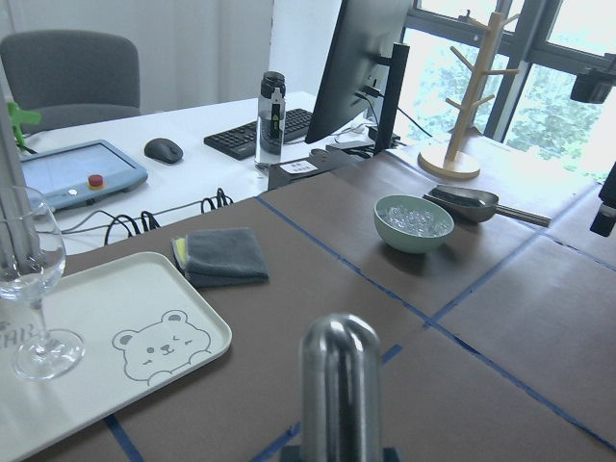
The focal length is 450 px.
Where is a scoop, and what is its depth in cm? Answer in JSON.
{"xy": [477, 206], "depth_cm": 85.3}
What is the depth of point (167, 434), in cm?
43.9
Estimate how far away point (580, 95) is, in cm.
52.3
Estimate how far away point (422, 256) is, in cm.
75.7
